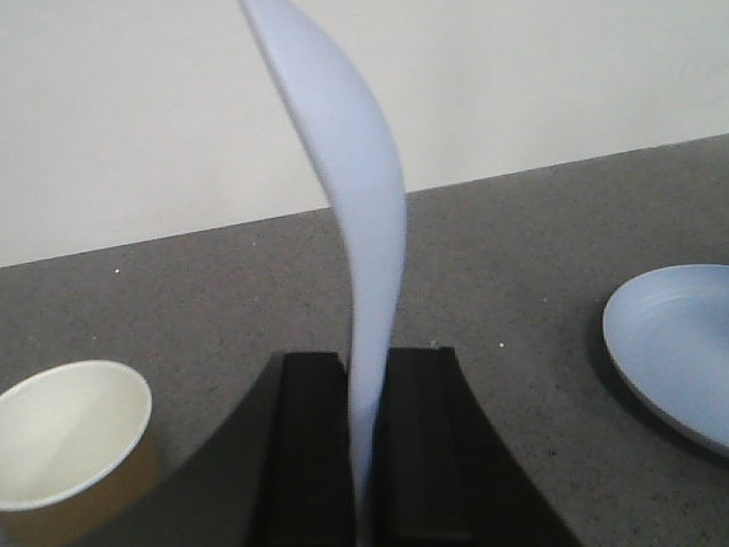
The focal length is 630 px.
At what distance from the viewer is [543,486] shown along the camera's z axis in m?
0.428

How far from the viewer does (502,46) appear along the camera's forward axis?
2.361 feet

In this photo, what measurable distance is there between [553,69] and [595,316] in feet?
1.121

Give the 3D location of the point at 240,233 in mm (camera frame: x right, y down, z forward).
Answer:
(-142, -45, 718)

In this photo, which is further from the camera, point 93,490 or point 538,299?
point 538,299

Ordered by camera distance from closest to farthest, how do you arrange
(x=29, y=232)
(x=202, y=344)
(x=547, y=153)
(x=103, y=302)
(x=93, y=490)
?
1. (x=93, y=490)
2. (x=202, y=344)
3. (x=103, y=302)
4. (x=29, y=232)
5. (x=547, y=153)

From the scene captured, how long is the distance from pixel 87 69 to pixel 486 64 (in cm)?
43.1

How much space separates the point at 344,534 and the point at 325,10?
25.27 inches

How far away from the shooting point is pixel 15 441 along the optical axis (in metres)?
0.329

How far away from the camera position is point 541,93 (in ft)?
2.518

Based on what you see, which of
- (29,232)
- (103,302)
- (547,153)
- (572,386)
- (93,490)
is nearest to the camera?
(93,490)

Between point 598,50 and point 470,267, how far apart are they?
1.112 feet

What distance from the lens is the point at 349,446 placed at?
3.70 inches

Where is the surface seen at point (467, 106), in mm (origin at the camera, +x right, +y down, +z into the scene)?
(123, -200, 747)

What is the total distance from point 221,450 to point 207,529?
0.055 ft

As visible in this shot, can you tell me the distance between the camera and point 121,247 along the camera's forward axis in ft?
2.313

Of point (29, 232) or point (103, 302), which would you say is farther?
point (29, 232)

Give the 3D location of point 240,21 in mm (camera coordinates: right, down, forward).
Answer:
(-123, -251, 614)

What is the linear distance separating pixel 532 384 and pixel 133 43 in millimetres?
483

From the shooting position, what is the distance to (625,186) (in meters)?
0.771

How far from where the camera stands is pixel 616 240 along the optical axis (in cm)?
67.1

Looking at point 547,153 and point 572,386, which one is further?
point 547,153

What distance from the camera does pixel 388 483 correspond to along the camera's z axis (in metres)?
0.083
